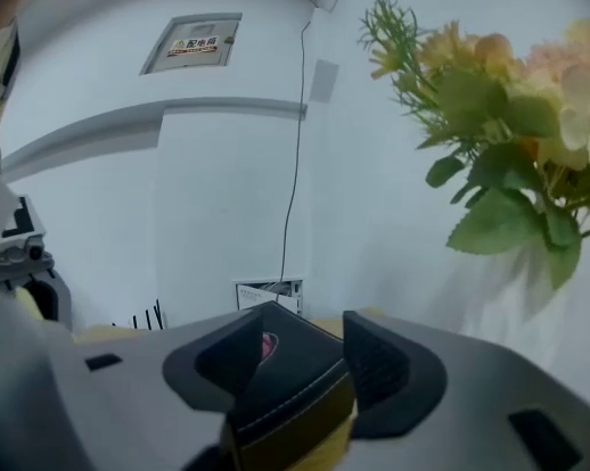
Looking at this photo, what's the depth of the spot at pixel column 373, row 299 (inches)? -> roughly 17.3 in
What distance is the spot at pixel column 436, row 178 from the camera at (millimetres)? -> roughly 100 mm
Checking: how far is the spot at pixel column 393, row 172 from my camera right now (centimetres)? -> roughly 36.9 cm
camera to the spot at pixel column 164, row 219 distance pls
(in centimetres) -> roughly 61.8 cm
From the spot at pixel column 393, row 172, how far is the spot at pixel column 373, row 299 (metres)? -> roughly 0.342 m
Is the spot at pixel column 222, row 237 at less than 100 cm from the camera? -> yes
